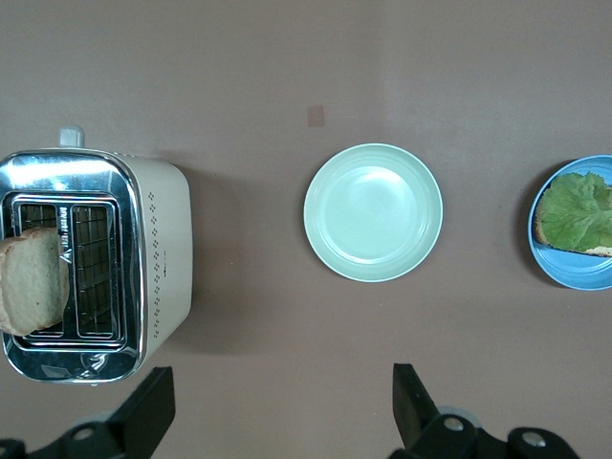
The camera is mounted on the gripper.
Please identify which of the spot at pixel (24, 258) and the spot at pixel (278, 109) is nearest the camera.
The spot at pixel (24, 258)
Find the distance between the spot at pixel (246, 61) and the spot at pixel (24, 258).
Approx. 370 mm
Please tell me the depth of the spot at pixel (186, 442) as seen from the camera.
Approx. 599 mm
distance from camera to the spot at pixel (246, 61)?
Approx. 527 mm
Depth reading at the spot at pixel (375, 229)?
Approx. 550 mm
At what distance from the camera does the spot at pixel (333, 108) appear?
Approx. 536 mm
